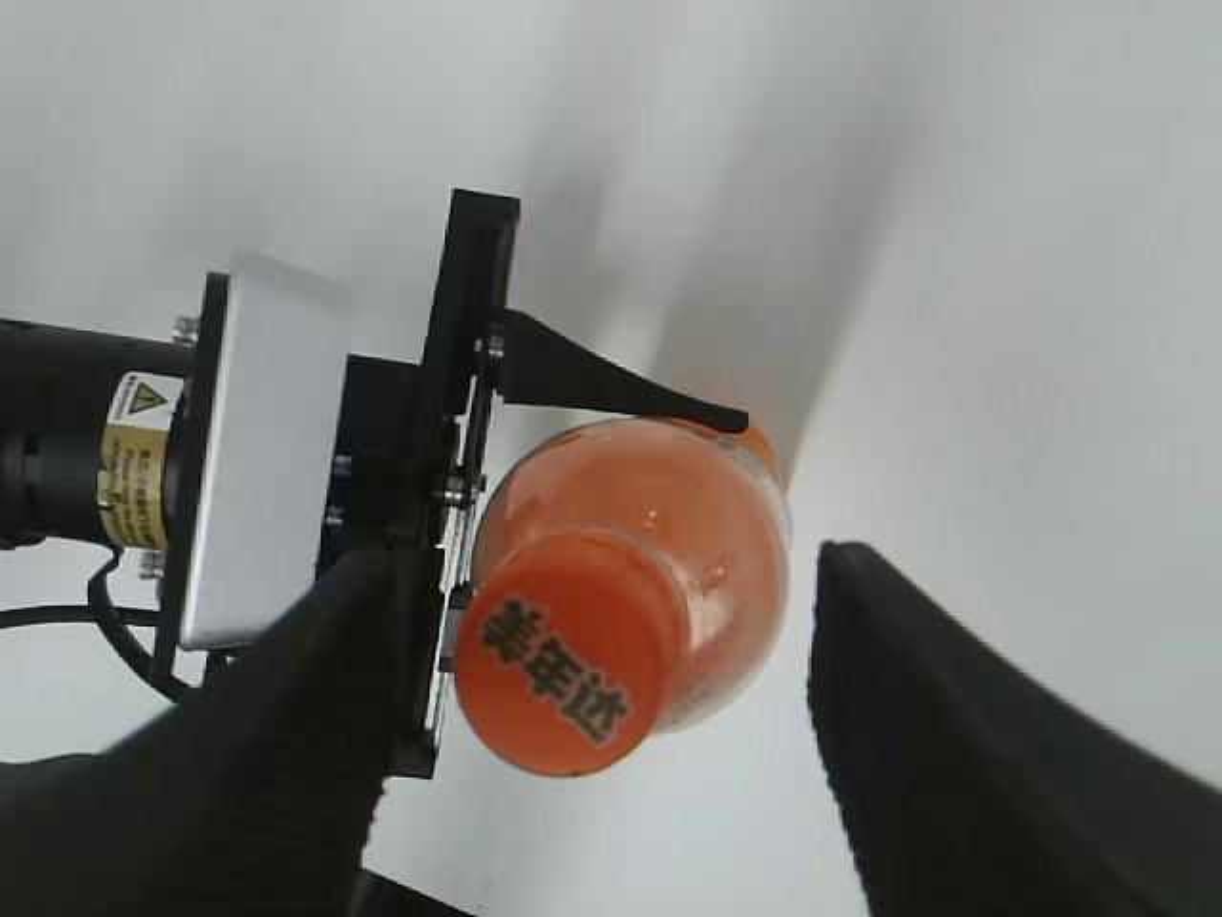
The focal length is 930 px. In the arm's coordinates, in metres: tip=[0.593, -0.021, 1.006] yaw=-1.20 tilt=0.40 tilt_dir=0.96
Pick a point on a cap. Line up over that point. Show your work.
Cap: pixel (571, 656)
Where the gripper would land: (606, 620)
Offset right in the picture ≈ -0.004 m
Offset up in the picture ≈ -0.004 m
Picture right, in the arm's axes = (cos(yaw), sin(yaw)) = (cos(-1.20), sin(-1.20)) = (0.362, -0.932)
Picture up, in the arm's axes = (-sin(yaw), cos(yaw)) = (0.932, 0.362)
Move = offset right × picture right + offset up × picture up = -0.004 × (0.362, -0.932) + (-0.004) × (0.932, 0.362) = (-0.005, 0.002) m
Goal = tip + move = (0.593, -0.021) + (-0.005, 0.002) = (0.588, -0.019) m
Length of the move = √((-0.005)² + 0.002²) = 0.005 m
Lined up to begin with (within 0.02 m)? 0.005 < 0.02, so yes
